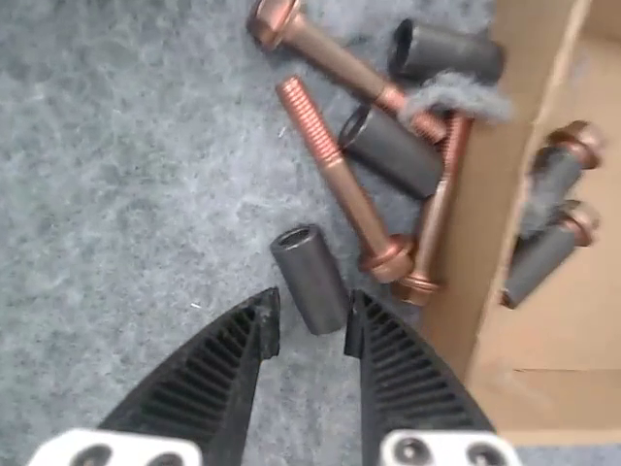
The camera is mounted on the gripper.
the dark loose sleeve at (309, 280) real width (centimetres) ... 1.8
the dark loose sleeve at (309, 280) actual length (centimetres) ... 3.9
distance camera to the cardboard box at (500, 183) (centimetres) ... 13.9
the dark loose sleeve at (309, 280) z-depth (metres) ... 0.146
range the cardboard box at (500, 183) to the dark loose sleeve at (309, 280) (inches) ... 2.7
